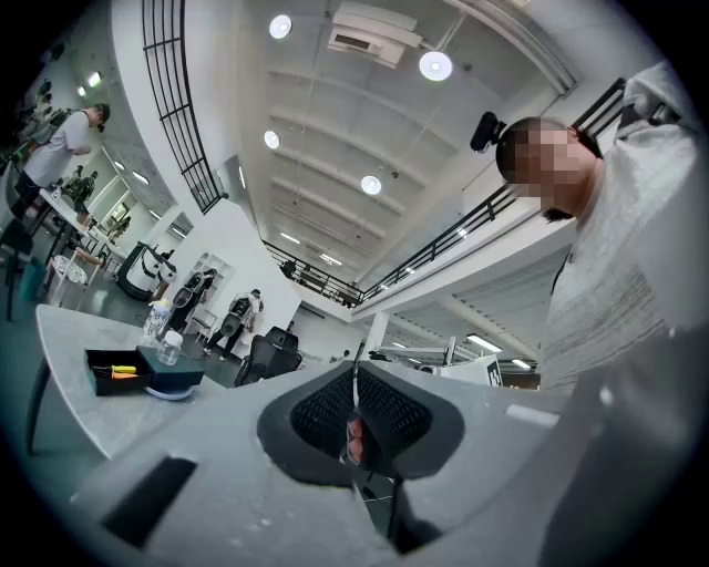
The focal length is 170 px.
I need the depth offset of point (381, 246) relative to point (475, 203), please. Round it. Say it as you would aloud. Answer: Four hundred twenty-three centimetres
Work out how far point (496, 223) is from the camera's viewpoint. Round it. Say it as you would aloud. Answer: One hundred thirty-seven centimetres
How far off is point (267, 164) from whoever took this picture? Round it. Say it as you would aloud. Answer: Five hundred thirty-three centimetres
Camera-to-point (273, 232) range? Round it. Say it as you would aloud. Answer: Eight hundred thirty-seven centimetres
